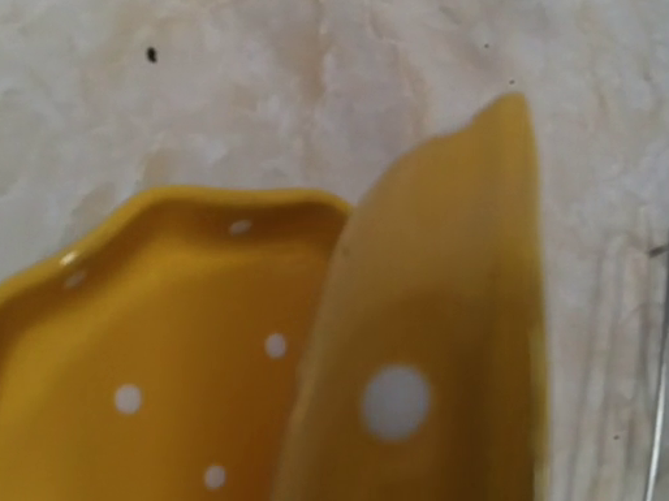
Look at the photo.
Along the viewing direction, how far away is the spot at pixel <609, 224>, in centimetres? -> 32.0 centimetres.
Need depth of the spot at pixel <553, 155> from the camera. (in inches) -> 12.2 inches.
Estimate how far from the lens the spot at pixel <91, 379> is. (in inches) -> 6.3 inches.
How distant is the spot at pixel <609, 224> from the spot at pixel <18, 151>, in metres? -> 0.268 metres.
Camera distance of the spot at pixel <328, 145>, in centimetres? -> 24.7 centimetres.
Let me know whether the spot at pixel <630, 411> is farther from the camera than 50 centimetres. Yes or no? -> No.
